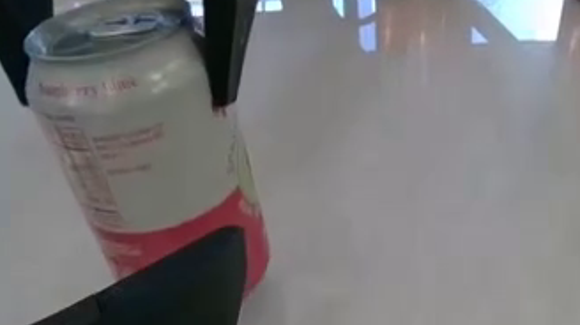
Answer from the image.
Can you tell how far the spot at pixel (131, 140) is from the camera, in cm? Answer in JSON.
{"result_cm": 18.5}
I'd like the distance from the camera to the spot at pixel (165, 216). Give it in cm. Answer in JSON.
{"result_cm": 20.4}
Identify the one closer to the camera: the spot at pixel (167, 315) or the spot at pixel (366, 68). Answer in JSON.
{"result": "spot at pixel (167, 315)"}
What's the distance from my viewpoint to the spot at pixel (359, 106), in cm? Answer in JSON.
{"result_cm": 38.2}
What's the as-the-crow-flies distance from the spot at pixel (359, 106) to the spot at pixel (280, 166), in cm? Answer in JSON.
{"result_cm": 7.7}
